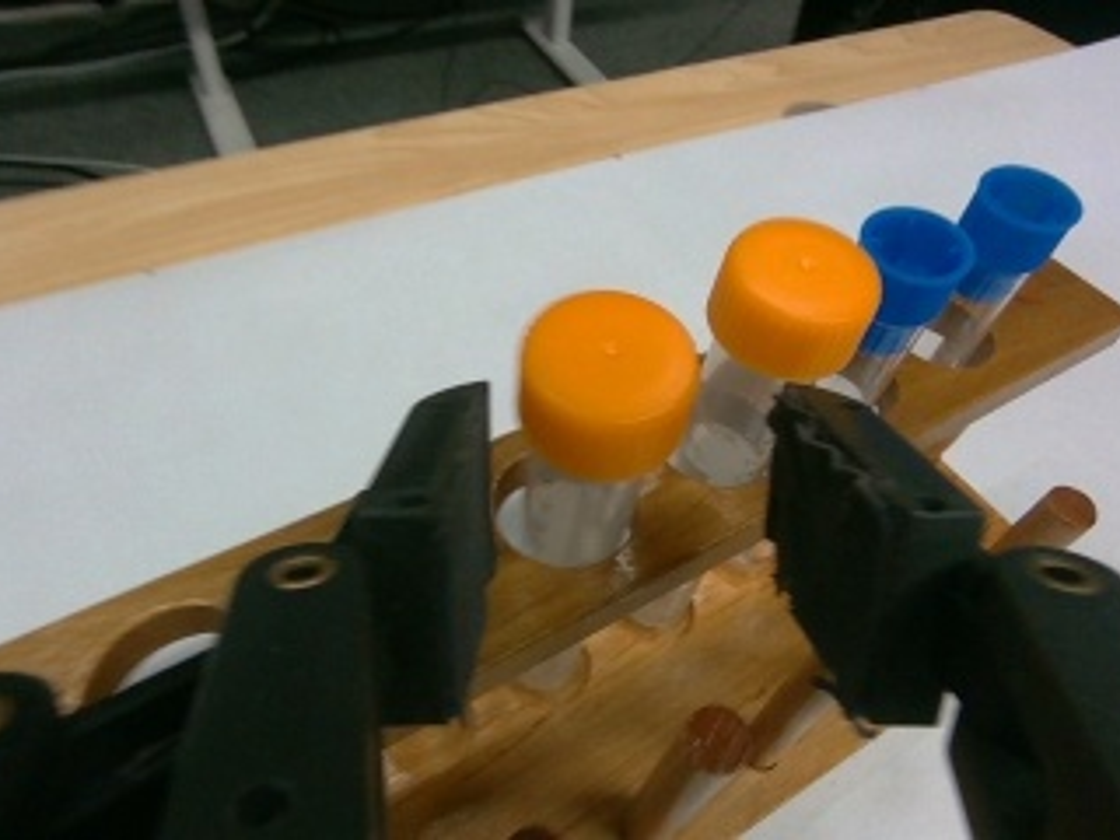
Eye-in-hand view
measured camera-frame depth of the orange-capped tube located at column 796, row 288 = 8.5 centimeters.
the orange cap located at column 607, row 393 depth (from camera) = 8.3 centimeters.
